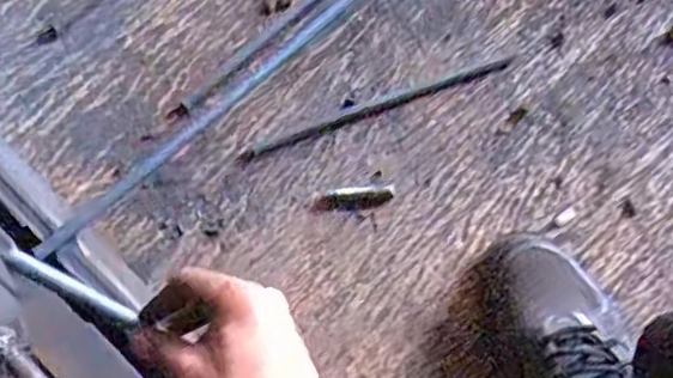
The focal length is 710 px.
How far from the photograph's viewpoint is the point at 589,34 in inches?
28.18

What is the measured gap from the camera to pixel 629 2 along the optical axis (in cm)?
73.2

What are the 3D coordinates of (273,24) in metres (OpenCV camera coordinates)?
(-0.064, -0.168, 0.720)

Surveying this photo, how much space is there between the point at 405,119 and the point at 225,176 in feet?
0.601

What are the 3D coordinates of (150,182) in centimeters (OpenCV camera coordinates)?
(-17.7, -0.6, 67.2)

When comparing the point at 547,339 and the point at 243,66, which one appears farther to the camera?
the point at 243,66

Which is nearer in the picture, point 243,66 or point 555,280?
point 555,280

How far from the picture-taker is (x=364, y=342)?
629mm

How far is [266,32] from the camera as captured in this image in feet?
2.355

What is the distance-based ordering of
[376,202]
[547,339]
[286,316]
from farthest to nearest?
1. [376,202]
2. [547,339]
3. [286,316]

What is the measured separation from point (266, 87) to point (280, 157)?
0.246 feet

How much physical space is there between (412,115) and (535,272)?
198 millimetres

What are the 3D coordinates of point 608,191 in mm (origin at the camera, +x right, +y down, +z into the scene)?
(257, 3, 667)

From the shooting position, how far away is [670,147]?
68.2 cm

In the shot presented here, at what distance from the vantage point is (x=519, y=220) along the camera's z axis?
0.657 m

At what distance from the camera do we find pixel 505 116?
2.274 ft

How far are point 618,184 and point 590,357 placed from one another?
201mm

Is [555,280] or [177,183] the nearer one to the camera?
[555,280]

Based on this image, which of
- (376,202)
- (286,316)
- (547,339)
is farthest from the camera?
(376,202)

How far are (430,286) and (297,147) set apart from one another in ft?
0.600

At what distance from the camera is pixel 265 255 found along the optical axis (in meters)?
0.647

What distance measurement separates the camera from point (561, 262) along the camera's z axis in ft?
1.969

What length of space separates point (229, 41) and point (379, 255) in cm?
26.4
